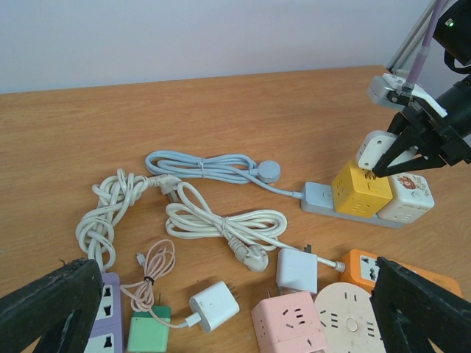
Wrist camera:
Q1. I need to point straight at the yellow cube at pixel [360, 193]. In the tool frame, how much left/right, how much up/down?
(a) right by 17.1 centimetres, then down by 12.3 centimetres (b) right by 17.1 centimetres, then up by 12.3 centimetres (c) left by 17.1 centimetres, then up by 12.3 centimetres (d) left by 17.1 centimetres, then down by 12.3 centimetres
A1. a

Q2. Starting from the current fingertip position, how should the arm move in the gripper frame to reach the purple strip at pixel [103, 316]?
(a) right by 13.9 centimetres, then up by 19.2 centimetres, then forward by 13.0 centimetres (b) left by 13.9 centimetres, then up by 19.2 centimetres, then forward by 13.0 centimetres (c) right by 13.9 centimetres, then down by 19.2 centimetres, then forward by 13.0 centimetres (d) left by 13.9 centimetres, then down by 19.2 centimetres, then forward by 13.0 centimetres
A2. d

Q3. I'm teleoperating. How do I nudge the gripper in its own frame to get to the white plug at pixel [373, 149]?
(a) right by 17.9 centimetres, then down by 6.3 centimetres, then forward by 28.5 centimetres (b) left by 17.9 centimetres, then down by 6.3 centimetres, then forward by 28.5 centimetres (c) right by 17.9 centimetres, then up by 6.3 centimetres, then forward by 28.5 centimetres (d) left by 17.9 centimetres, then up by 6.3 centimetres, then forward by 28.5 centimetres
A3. a

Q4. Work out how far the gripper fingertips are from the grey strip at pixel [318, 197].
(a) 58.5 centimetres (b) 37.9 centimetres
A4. b

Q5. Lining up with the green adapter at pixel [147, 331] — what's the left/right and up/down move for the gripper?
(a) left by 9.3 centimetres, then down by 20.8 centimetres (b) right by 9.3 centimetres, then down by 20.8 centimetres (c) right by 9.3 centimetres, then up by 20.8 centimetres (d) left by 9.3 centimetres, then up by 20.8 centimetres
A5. a

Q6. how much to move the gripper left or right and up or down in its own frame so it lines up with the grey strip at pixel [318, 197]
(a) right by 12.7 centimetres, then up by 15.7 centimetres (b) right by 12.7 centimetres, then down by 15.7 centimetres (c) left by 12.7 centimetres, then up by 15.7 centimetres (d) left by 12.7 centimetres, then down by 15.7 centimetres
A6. b

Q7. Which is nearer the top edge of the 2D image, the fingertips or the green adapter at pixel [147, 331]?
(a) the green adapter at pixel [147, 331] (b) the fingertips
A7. b

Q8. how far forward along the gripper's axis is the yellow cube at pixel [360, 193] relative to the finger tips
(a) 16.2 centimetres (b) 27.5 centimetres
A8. b

